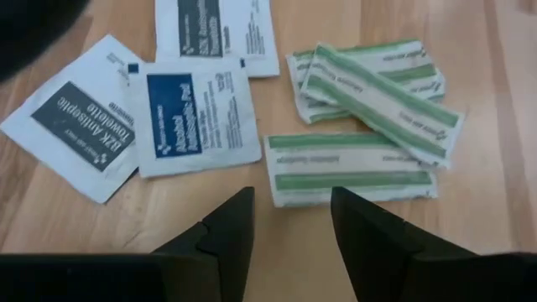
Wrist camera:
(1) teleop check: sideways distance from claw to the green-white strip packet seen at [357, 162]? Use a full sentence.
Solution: The side-to-side move that centers the gripper on the green-white strip packet seen at [357, 162] is 0.030 m to the right.
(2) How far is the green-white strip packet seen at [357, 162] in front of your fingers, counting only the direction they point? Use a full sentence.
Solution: Moving straight along its axis, the tool tip reaches the level of the green-white strip packet seen at [357, 162] after 0.021 m.
